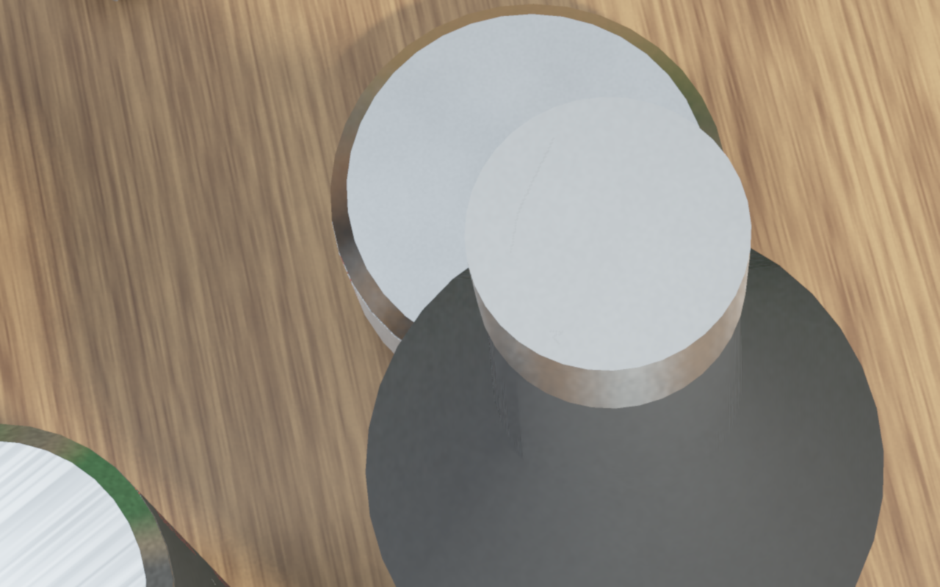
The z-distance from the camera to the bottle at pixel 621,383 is 28 centimetres.
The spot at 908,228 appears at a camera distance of 58 centimetres.
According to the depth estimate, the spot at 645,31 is 60 centimetres from the camera.
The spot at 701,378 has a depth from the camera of 29 centimetres.
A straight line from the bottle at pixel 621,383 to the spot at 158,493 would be 32 centimetres long.
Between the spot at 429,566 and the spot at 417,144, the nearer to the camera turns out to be the spot at 429,566.
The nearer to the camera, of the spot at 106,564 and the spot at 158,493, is the spot at 106,564.
